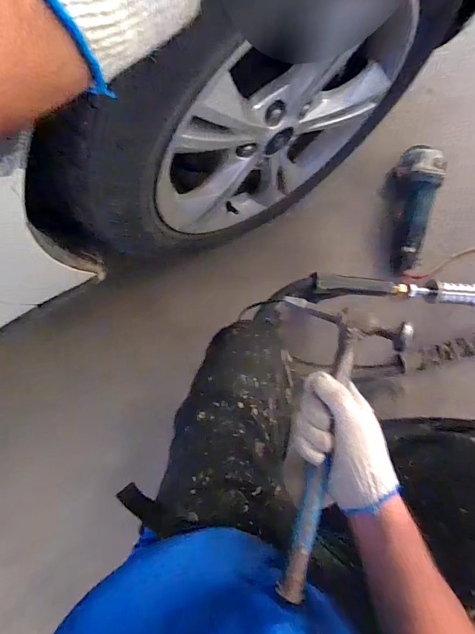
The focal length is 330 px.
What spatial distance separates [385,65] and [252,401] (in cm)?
53.7

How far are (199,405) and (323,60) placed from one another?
491 mm

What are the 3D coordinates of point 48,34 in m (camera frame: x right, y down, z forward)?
(-0.077, -0.115, 0.132)

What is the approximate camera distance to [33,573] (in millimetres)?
692

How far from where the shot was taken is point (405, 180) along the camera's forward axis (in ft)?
2.239

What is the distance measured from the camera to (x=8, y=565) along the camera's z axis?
2.177 ft

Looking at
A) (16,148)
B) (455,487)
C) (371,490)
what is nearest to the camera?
(16,148)

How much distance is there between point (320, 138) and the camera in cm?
61.1

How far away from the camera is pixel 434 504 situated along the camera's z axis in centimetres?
35.6

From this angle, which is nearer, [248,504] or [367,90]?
[248,504]

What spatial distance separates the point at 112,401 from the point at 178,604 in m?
0.654

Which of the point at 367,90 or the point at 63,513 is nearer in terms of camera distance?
the point at 367,90

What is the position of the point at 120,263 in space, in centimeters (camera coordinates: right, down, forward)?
(-28.8, -13.0, 79.8)

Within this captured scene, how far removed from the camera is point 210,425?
0.480 metres

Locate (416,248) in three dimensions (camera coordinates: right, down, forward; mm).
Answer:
(384, -146, 696)

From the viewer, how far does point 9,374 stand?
26.85 inches

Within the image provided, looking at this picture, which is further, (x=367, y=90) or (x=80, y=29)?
(x=367, y=90)

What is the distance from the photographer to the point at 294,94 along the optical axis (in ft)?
1.424

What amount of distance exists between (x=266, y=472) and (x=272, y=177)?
0.488 meters

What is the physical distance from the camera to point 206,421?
484 mm

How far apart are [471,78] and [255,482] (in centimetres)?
96.9

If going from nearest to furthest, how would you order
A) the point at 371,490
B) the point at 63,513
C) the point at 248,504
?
the point at 371,490, the point at 248,504, the point at 63,513

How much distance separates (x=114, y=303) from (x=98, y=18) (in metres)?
0.738
